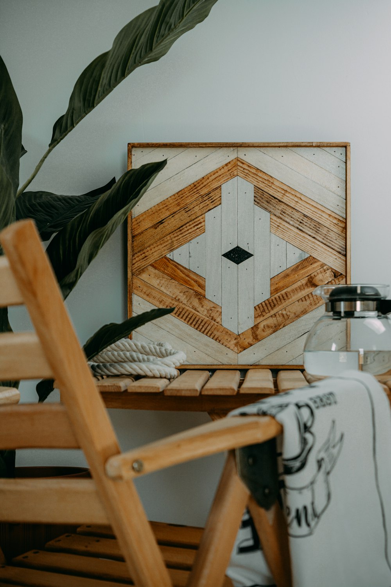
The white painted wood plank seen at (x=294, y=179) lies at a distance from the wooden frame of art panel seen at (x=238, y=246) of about 0.2 metres.
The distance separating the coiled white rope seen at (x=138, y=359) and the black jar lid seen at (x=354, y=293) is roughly 0.4 metres.
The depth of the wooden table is 1.2 metres.
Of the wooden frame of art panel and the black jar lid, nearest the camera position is the black jar lid.
